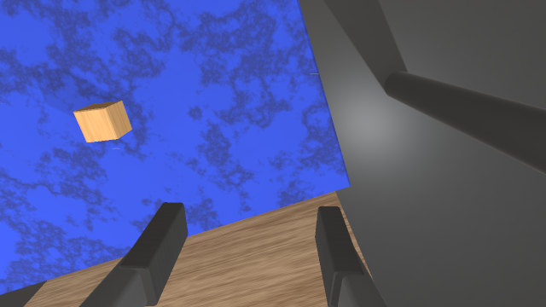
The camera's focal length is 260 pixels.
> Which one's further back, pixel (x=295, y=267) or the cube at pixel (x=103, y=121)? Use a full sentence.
Ranking pixel (x=295, y=267) and the cube at pixel (x=103, y=121) by depth, the farther comes out as pixel (x=295, y=267).
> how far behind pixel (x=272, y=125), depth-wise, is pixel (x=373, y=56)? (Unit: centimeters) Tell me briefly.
Relative to pixel (x=272, y=125), pixel (x=373, y=56) is further back by 59.1 centimetres.
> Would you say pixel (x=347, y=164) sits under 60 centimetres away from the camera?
no
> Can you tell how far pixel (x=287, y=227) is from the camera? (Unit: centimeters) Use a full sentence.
From where the picture was taken, pixel (x=287, y=227) is about 80.4 centimetres away.
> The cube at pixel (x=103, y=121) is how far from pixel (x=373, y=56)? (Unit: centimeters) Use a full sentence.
From pixel (x=373, y=56) to the cube at pixel (x=103, y=121) it is 83.4 centimetres.
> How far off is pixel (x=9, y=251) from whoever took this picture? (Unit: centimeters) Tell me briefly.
Pixel (x=9, y=251) is at a depth of 31.8 centimetres.
